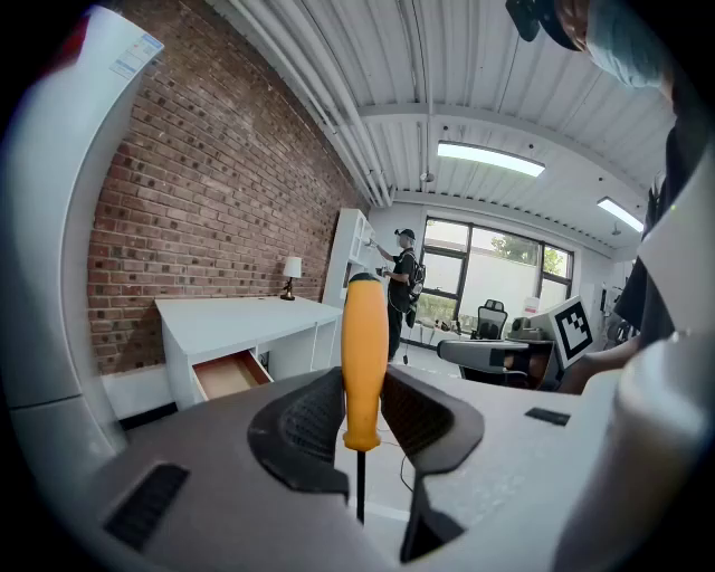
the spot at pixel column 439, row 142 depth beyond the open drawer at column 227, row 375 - 2.5 feet
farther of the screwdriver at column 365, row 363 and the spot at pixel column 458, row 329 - the spot at pixel column 458, row 329
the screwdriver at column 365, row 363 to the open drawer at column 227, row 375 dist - 3.0 feet
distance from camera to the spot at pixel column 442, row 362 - 8.2 feet
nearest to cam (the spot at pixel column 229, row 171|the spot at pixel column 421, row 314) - the spot at pixel column 229, row 171
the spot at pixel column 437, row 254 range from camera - 11.2 feet
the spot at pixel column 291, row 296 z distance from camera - 4.9 feet
